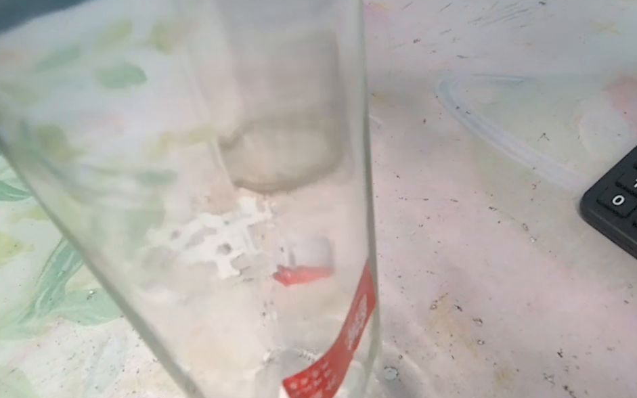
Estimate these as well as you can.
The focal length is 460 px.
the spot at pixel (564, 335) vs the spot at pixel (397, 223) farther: spot at pixel (397, 223)
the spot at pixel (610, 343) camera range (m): 0.215
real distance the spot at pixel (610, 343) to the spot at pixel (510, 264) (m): 0.060
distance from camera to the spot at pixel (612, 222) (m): 0.254
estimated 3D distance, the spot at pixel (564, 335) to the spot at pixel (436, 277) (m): 0.067
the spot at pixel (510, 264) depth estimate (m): 0.250
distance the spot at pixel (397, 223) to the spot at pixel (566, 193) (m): 0.110
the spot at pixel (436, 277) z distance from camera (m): 0.245
